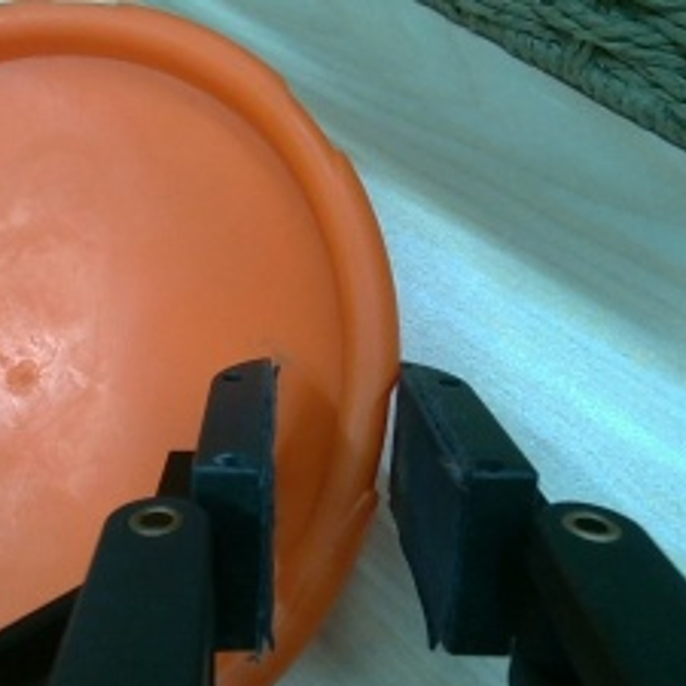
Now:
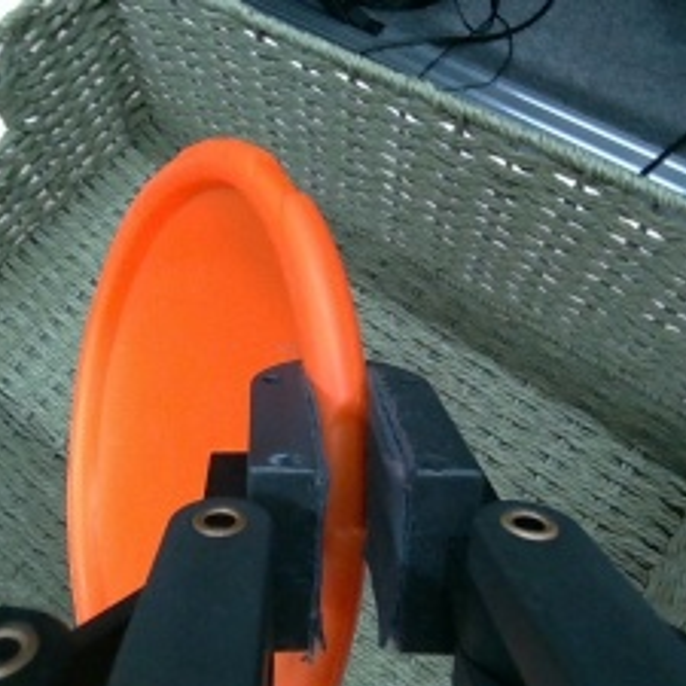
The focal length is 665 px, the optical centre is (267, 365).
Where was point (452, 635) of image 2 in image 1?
on the gripper
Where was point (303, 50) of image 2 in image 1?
out of view
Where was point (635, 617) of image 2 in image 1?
on the gripper
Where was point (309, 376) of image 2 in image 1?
moved
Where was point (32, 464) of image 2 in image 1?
out of view
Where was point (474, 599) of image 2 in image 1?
on the gripper
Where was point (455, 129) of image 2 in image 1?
out of view
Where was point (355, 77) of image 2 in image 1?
out of view
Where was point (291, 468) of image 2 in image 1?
on the gripper
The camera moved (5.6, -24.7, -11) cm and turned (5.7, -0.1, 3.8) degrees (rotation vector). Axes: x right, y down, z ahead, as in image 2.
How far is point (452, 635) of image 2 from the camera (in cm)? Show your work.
Same point in image 1: it moves with the camera, so can't triangulate
Depth by eye ≈ 7.6 cm
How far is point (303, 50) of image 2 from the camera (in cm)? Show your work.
Same point in image 1: out of view, so can't triangulate
Depth by eye ≈ 28.8 cm
